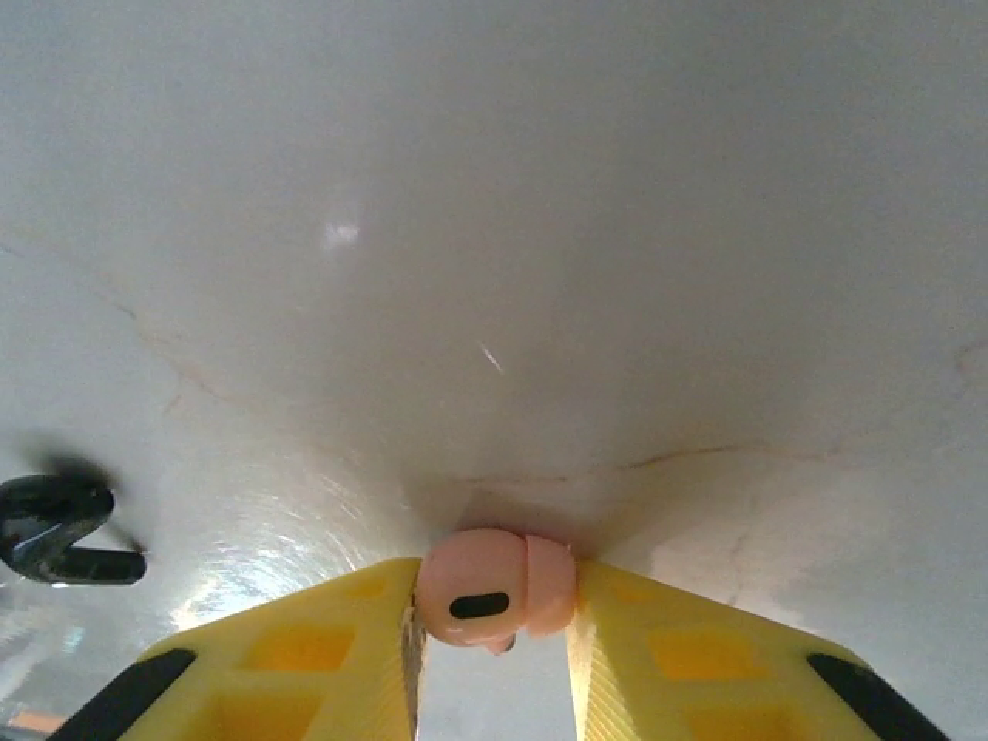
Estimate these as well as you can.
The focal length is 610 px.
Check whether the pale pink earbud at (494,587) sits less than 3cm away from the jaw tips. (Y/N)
Y.
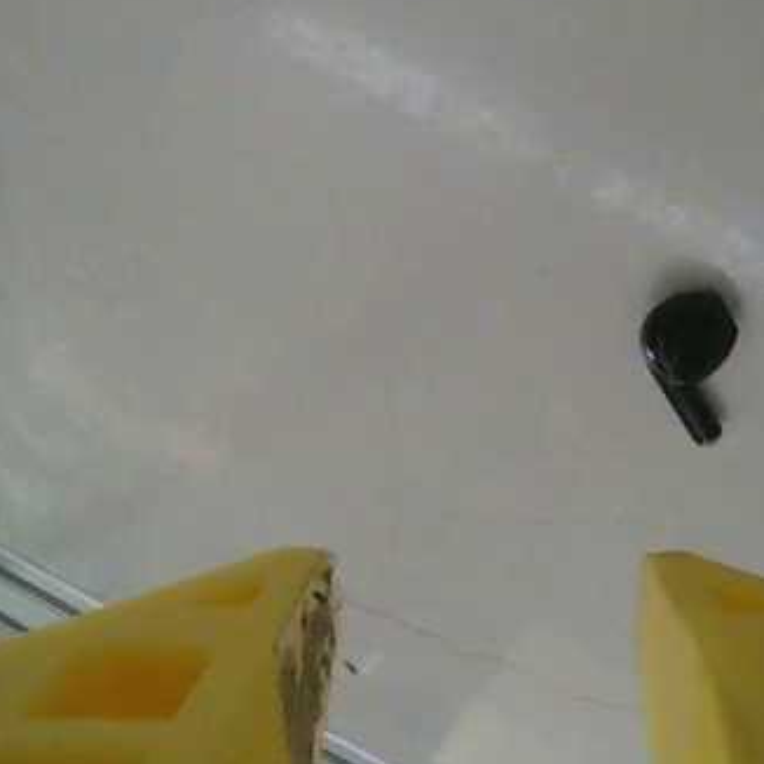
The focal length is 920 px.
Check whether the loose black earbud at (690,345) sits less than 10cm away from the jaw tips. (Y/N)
Y.
